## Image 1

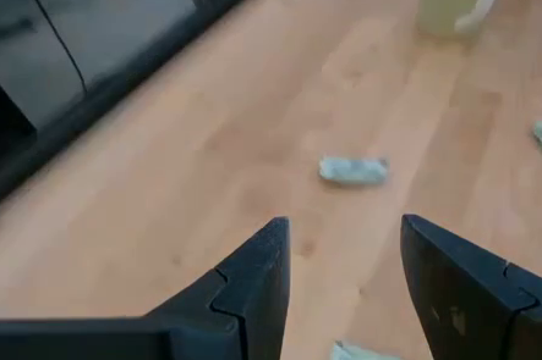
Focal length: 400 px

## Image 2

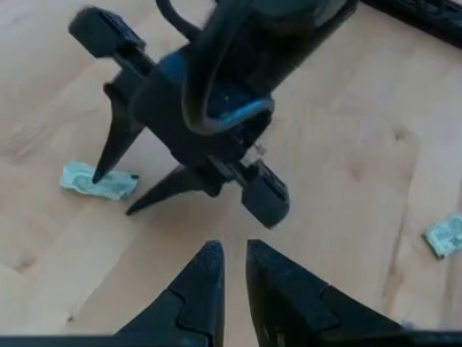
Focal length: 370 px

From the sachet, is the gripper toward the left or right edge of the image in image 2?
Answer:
Right.
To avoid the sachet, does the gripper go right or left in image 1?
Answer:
Left.
